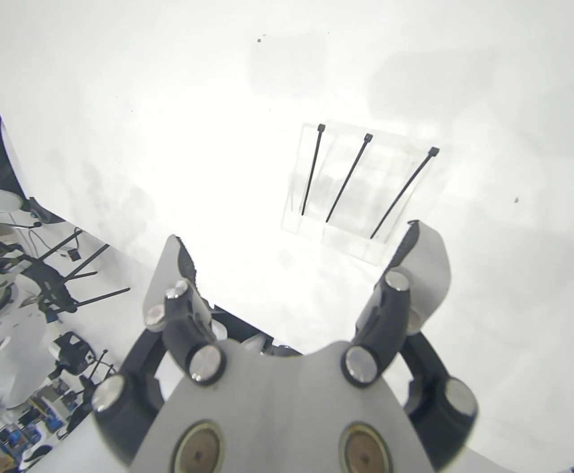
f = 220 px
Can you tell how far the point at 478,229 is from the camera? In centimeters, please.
17 cm
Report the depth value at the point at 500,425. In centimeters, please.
23 cm
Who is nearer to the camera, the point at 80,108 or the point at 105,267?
the point at 80,108
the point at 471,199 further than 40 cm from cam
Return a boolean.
false
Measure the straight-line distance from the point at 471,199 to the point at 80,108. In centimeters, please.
50 cm
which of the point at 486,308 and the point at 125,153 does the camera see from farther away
the point at 125,153
